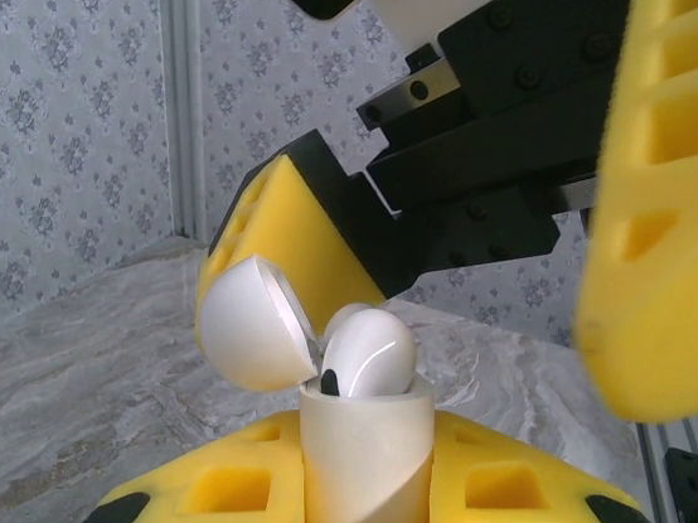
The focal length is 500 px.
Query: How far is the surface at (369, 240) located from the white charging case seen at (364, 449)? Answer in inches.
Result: 4.0in.
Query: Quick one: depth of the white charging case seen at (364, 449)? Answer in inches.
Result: 2.7in.
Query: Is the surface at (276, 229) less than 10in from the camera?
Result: Yes.
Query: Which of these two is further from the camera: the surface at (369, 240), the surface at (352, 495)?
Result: The surface at (369, 240).
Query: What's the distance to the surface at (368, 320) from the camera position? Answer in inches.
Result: 3.0in.
